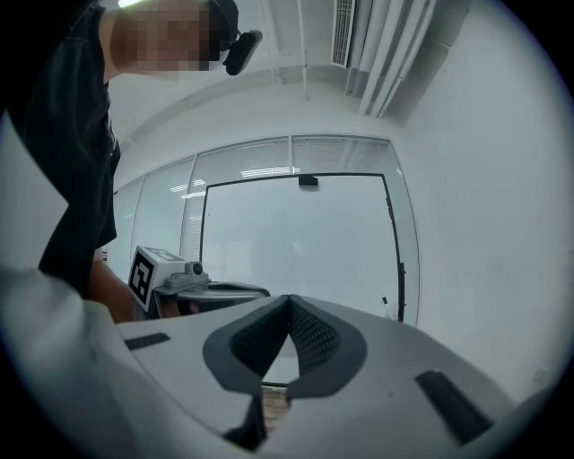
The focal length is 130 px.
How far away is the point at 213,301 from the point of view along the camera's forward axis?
0.129m

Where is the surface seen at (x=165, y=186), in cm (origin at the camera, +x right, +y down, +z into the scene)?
(-152.7, -52.0, 130.5)

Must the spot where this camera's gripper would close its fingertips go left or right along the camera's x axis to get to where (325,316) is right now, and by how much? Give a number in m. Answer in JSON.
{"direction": "right", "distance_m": 0.029}

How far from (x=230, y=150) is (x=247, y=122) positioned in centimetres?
42.7

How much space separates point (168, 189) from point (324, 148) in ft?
6.013

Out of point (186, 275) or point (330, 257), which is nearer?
point (186, 275)

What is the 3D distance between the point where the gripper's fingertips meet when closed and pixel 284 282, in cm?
64.4

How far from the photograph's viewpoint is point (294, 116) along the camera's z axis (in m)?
1.259

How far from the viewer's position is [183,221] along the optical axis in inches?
46.21

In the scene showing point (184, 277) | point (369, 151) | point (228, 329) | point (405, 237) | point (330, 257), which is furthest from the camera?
point (369, 151)

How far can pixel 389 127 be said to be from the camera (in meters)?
1.137

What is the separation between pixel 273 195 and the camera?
31.24 inches

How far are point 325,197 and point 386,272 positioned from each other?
56.7 centimetres

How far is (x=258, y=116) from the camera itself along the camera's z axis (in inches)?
51.53

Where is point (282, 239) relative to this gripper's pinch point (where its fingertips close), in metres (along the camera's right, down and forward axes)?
(-0.026, 0.009, 0.638)

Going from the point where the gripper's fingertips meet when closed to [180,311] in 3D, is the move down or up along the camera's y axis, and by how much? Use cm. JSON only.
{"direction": "down", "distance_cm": 5.1}

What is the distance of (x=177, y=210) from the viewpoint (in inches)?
47.69

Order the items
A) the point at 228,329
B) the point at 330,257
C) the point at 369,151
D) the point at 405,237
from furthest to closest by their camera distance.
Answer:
the point at 369,151, the point at 405,237, the point at 330,257, the point at 228,329

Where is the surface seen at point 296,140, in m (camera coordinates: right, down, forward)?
(0.084, -0.891, 1.222)

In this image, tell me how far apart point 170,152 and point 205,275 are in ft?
7.381

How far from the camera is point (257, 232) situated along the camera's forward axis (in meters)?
0.764

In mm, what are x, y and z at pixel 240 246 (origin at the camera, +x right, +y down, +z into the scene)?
(-275, 107, 759)

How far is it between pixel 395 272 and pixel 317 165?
103.0cm

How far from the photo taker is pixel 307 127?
1.212 metres

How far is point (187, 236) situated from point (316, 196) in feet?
4.014

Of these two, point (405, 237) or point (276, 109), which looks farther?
point (276, 109)

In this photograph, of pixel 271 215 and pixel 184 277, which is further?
pixel 271 215
